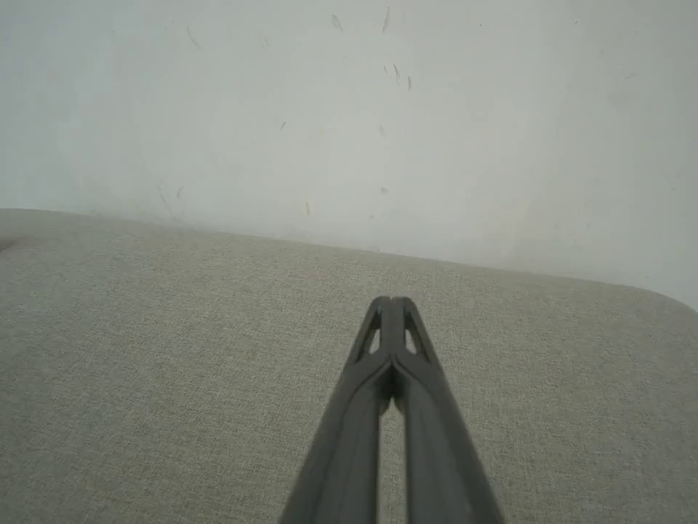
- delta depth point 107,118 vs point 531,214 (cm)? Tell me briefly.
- 10.6 centimetres.
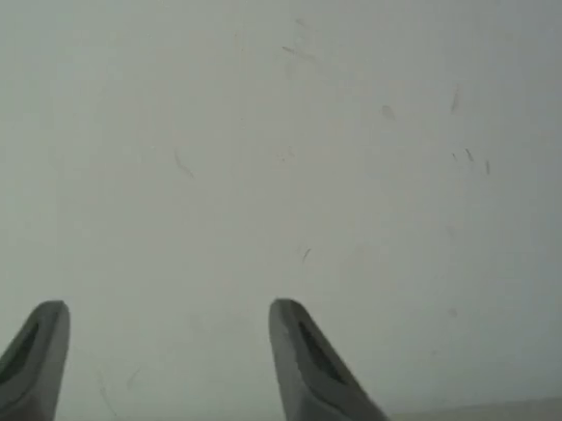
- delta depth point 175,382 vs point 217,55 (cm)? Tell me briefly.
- 7.8 centimetres.
